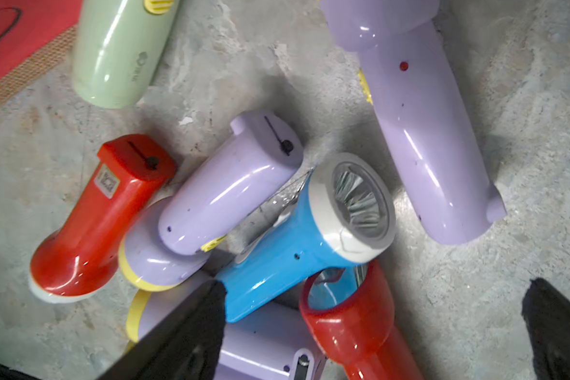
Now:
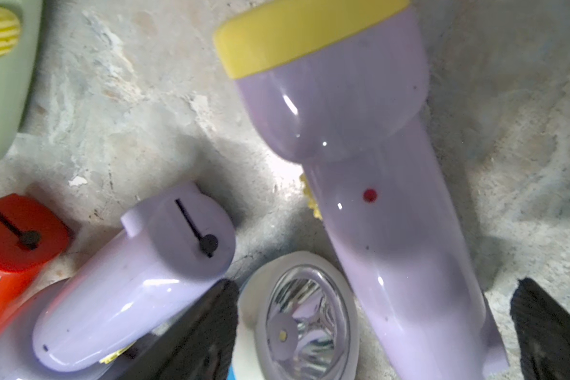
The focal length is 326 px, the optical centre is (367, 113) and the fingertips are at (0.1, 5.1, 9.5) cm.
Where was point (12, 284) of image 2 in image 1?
[140, 192]
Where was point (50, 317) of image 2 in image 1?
[172, 207]
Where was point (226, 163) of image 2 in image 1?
[297, 94]
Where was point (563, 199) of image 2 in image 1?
[543, 99]
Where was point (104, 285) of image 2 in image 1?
[219, 168]
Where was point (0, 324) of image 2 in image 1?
[126, 229]
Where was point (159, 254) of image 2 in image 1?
[259, 144]
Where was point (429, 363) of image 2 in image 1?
[446, 196]
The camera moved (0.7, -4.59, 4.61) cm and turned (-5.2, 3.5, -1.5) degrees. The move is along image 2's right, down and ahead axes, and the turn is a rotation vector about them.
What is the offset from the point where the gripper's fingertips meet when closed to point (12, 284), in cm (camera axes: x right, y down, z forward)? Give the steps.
Match in image 1: (140, 192)
Lens distortion: small
Corrected for the turn = (140, 192) rotated by (5.2, -3.5, 1.5) degrees = (112, 158)
Disparity in y = 158 - 284 = -126 px
Pixels from centre = 158 - 113 = 45 px
Depth = (focal length × move down - pixels from centre × move ahead) / disparity = (326 × (-4.59) - 45 × 4.61) / (-126) = (-1496.34 - 207.45) / (-126) = -1703.79 / (-126) = 13.5 cm
Right of the camera ≈ -14.8 cm
Down from the camera ≈ 6.7 cm
Offset = (right, down, depth) - fingertips = (-14.8, 6.7, 13.5) - (0.1, 5.1, 9.5) = (-14.9, 1.6, 4.0) cm
Between the fingers? no
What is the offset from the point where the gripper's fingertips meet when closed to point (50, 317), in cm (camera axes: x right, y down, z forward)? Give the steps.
Match in image 1: (172, 207)
Lens distortion: small
Corrected for the turn = (172, 207) rotated by (5.2, -3.5, 1.5) degrees = (146, 173)
Disparity in y = 173 - 317 = -144 px
Pixels from centre = 173 - 113 = 60 px
Depth = (focal length × move down - pixels from centre × move ahead) / disparity = (326 × (-4.59) - 60 × 4.61) / (-144) = (-1496.34 - 276.6) / (-144) = -1772.94 / (-144) = 12.3 cm
Right of the camera ≈ -12.0 cm
Down from the camera ≈ 7.2 cm
Offset = (right, down, depth) - fingertips = (-12.0, 7.2, 12.3) - (0.1, 5.1, 9.5) = (-12.1, 2.1, 2.8) cm
Between the fingers? no
